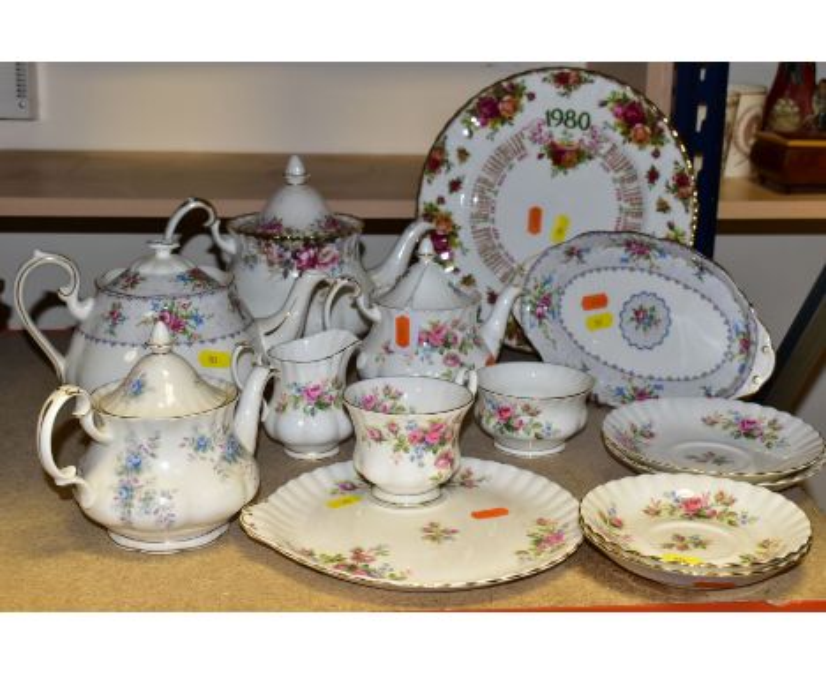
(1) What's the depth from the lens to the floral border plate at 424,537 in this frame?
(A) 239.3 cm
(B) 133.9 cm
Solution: (B)
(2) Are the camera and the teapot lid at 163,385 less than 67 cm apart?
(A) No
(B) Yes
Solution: (A)
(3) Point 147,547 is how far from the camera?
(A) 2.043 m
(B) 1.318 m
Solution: (B)
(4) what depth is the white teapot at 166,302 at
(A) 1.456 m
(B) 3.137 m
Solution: (A)
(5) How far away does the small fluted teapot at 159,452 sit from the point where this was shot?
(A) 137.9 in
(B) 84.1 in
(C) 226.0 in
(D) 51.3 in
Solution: (D)
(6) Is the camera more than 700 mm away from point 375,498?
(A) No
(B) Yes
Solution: (B)
